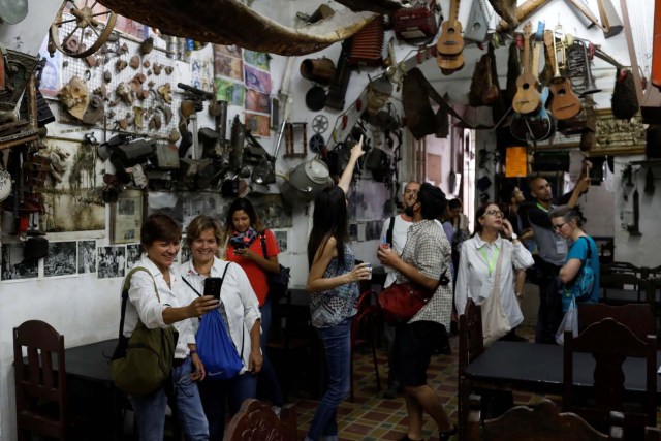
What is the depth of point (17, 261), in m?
3.746
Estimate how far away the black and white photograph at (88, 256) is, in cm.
421.5
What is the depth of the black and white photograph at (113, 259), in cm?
439.8
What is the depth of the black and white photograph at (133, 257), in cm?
456.2
